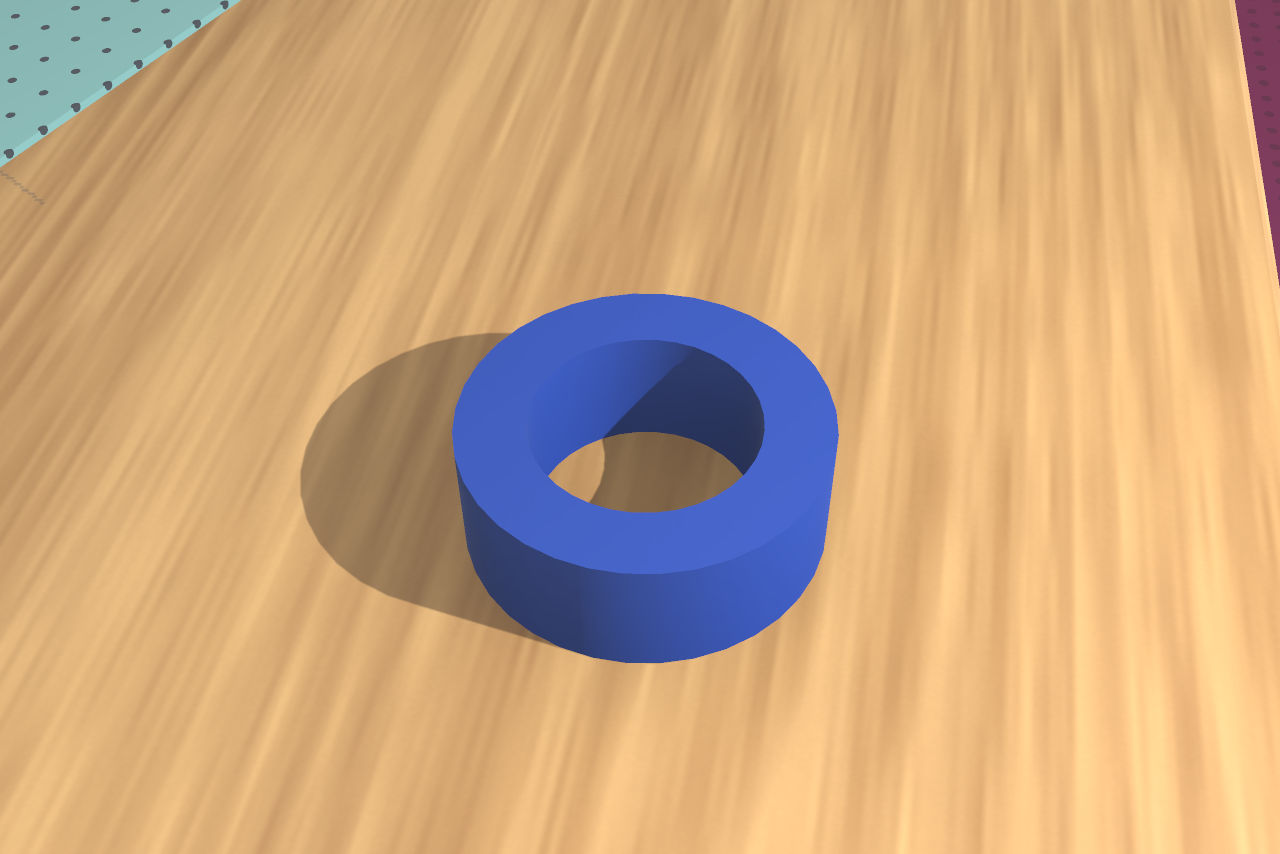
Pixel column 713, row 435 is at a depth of 22.3 cm.
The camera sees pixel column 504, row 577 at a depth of 19.8 cm.
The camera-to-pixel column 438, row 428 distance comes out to 22.8 cm.
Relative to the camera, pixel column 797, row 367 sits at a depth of 21.0 cm.
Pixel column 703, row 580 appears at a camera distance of 18.7 cm.
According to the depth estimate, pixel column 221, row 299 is 24.9 cm from the camera.
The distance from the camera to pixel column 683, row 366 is 21.6 cm.
